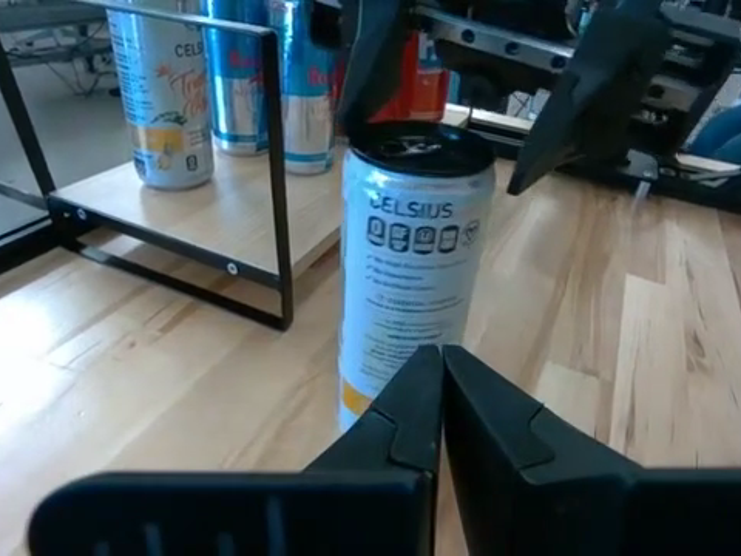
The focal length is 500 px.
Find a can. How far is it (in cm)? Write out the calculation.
Position in the image: (158, 48)
Edge pixels: (122, 103), (208, 92)
Size in pixels = sqrt((208 - 122)^2 + (103 - 92)^2) = 87 px
Physical size: about 5.7 cm
Depth = focal length * physical size / size in pixels = 500 * 5.7 / 87 = 32.8 cm
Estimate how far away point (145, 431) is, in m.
0.251
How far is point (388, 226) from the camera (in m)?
0.168
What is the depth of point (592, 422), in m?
0.282
